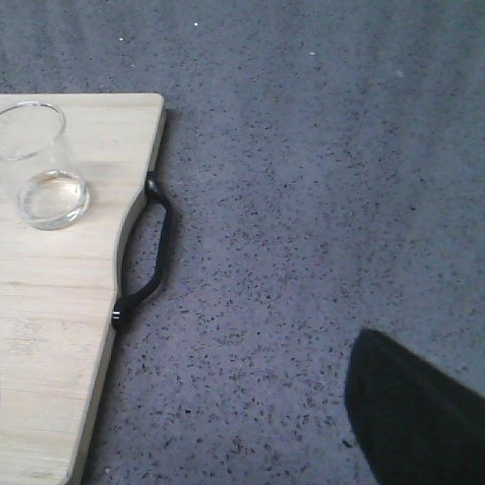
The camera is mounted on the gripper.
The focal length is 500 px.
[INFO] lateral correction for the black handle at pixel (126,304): Left
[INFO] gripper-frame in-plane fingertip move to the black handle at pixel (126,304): Left: 2.7 centimeters, down: 5.8 centimeters
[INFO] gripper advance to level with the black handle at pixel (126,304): 13.8 centimeters
